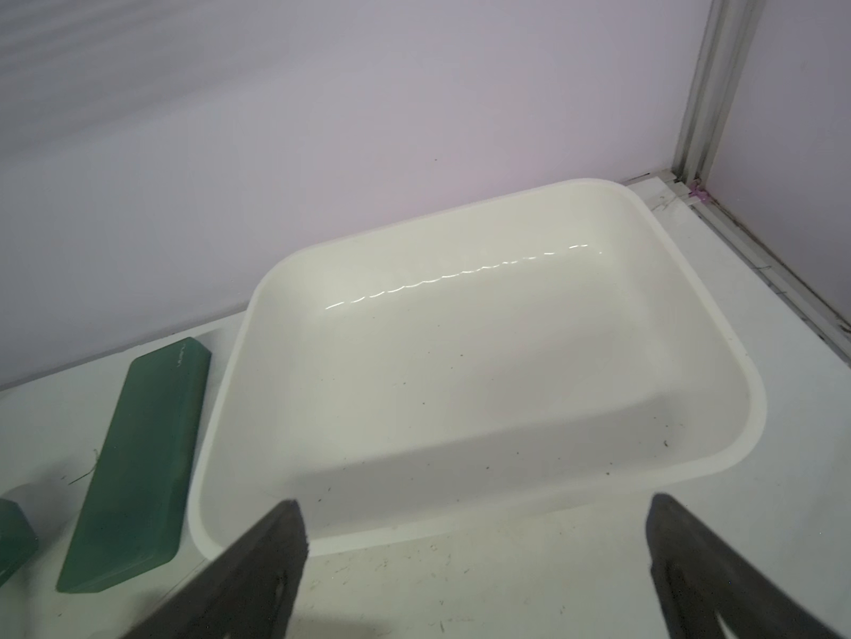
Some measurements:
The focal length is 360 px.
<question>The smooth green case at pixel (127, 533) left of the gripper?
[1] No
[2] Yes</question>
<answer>[2] Yes</answer>
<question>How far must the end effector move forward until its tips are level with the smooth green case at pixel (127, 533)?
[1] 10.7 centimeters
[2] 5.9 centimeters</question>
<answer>[1] 10.7 centimeters</answer>
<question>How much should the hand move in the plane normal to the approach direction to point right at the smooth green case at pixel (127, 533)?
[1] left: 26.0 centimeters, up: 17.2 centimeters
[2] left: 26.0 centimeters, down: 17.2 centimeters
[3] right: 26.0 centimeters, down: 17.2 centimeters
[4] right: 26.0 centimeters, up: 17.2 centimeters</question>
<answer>[2] left: 26.0 centimeters, down: 17.2 centimeters</answer>
